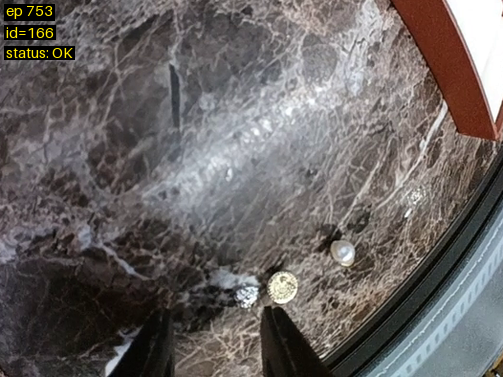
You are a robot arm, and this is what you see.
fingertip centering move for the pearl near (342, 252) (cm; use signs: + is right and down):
[4.7, -0.6]
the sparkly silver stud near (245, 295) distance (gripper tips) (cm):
1.8
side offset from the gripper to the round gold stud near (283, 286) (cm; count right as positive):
2.3
